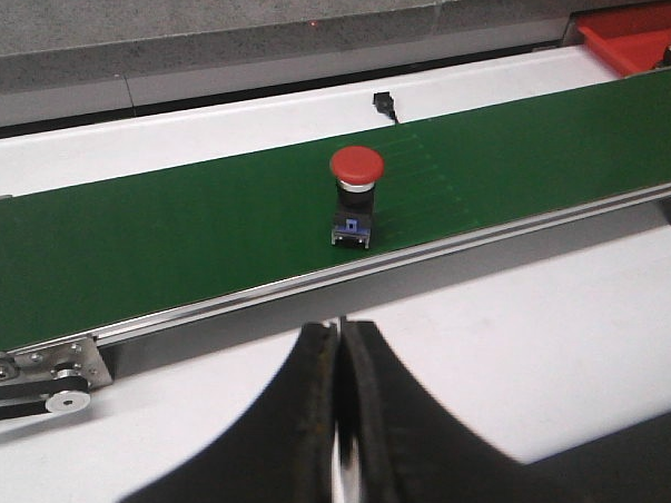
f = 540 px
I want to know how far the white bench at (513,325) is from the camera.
About 464 mm
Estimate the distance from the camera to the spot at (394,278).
About 495 mm
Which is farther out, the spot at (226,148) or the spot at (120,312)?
The spot at (226,148)
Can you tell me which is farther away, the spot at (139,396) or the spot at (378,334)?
The spot at (139,396)
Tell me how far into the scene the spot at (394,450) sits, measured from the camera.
About 71 mm
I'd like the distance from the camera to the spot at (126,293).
About 393 mm
